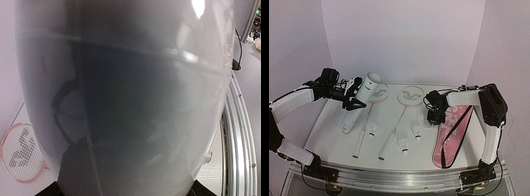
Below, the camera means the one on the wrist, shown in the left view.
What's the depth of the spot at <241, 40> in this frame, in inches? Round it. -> 23 in
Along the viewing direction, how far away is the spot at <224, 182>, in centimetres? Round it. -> 24 cm
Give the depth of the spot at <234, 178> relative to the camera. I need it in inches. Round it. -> 9 in
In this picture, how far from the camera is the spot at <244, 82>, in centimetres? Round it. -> 41 cm
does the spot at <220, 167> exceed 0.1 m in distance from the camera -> yes
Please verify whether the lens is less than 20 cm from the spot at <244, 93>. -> no
